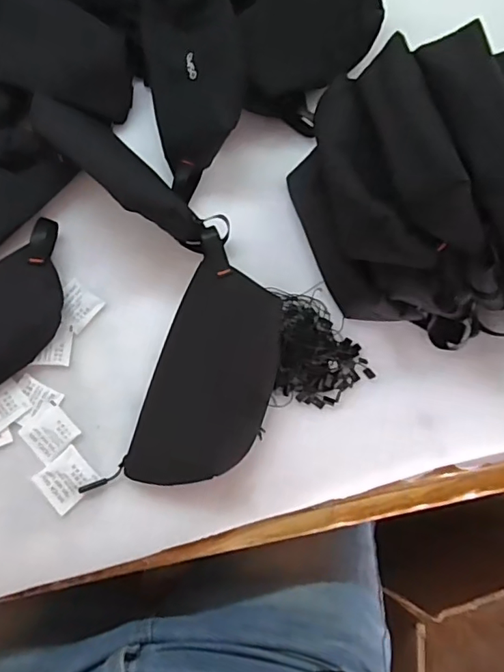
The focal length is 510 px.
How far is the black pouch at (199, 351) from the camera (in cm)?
43.4
